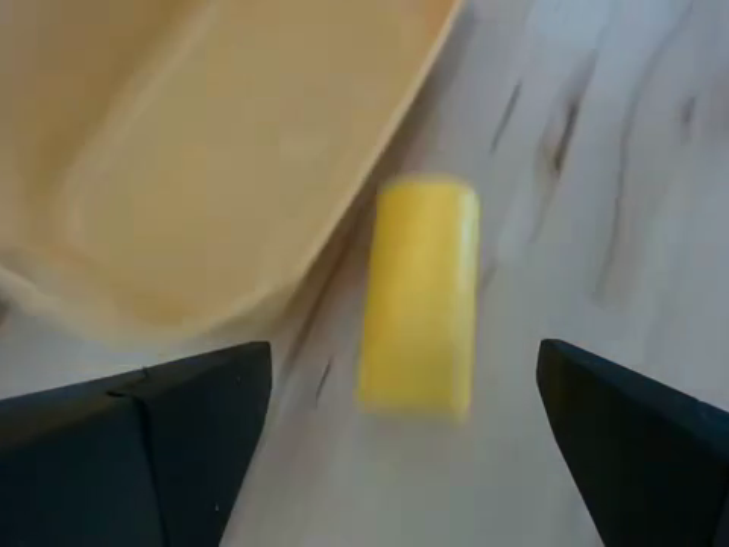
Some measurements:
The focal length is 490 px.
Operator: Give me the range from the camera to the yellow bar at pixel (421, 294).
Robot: 4.7 in
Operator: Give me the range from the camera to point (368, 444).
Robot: 5.5 in
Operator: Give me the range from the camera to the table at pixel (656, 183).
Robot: 6.3 in
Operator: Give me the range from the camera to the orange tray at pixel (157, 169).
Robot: 6.3 in
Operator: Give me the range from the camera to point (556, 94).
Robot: 6.7 in
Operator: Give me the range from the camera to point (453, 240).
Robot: 4.8 in
